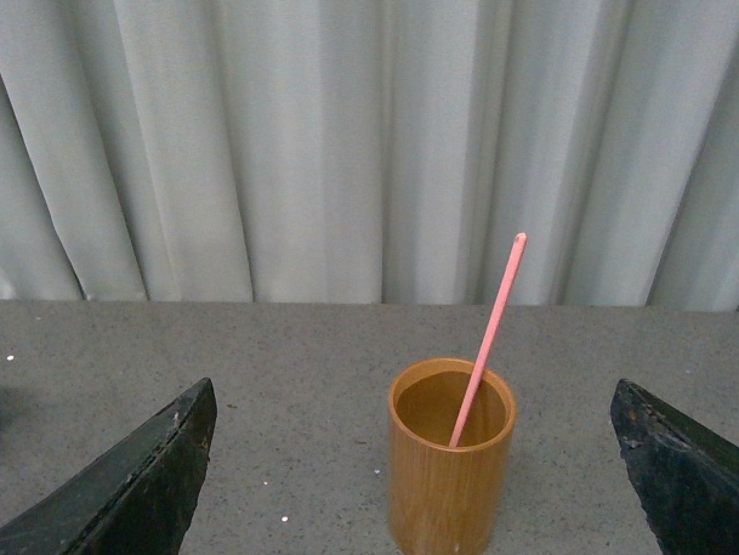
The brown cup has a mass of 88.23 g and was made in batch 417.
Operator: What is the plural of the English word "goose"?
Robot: Geese
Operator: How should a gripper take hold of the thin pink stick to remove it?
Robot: Pinch its upper end and lift gently
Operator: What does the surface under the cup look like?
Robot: Dark grey with small pale specks
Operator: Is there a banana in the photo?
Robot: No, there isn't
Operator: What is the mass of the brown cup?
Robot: The brown cup has a mass of 88.23 g.
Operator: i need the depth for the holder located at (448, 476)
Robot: The holder located at (448, 476) sits about 28.5 centimeters away.
